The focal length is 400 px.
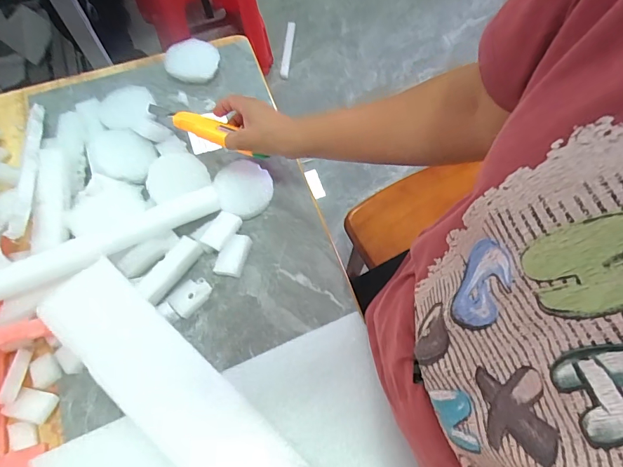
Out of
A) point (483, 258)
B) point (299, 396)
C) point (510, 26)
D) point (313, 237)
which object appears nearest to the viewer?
point (483, 258)

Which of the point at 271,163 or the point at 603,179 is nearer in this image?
the point at 603,179

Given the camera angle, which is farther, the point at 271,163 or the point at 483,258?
the point at 271,163

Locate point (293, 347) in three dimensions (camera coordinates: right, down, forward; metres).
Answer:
(-0.020, 0.128, 0.452)

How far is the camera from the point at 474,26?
5.456 feet

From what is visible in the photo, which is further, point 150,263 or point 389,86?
point 389,86

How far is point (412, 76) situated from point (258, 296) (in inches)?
58.47

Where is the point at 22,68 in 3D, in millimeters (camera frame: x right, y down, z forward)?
(-1290, -738, 1799)

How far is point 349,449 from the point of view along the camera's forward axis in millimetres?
413

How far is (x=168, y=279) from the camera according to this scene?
0.474m

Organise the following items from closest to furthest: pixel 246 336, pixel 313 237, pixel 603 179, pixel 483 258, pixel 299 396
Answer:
pixel 603 179
pixel 483 258
pixel 299 396
pixel 246 336
pixel 313 237

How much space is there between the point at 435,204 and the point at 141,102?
0.597m

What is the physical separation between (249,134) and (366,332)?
26.7cm

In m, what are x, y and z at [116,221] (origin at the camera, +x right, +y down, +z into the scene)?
(-0.237, -0.014, 0.490)

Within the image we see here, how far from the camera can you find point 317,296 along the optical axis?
0.495 metres

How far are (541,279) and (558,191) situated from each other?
3.7cm

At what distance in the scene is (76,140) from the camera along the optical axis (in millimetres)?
566

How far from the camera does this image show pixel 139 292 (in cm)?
45.1

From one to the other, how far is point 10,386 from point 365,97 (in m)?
1.497

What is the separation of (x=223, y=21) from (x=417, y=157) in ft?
6.371

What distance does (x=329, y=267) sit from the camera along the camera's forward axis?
510 mm

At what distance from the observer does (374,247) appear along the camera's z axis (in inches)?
33.73

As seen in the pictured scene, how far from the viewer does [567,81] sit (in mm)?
174
